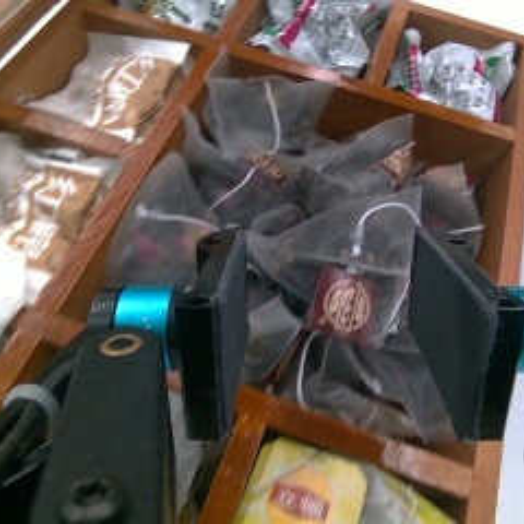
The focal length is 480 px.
[request] i need the depth for the red tag near (x=341, y=315)
Give it in cm. Return JSON.
[reply] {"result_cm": 14.3}
[request] I'd like to know the width of the red tag near (x=341, y=315). Give it in cm. Return JSON.
[reply] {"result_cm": 1.9}
